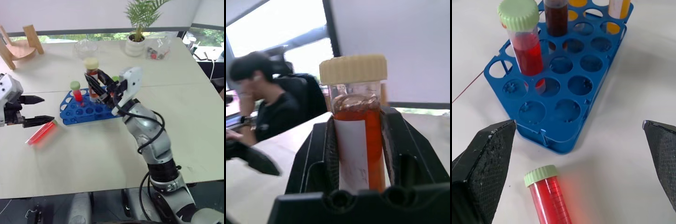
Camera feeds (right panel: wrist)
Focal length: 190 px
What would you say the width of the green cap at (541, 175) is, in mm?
11 mm
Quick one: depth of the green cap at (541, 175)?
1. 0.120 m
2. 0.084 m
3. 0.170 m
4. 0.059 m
3.
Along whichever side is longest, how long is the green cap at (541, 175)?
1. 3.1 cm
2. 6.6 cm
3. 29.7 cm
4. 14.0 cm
1.
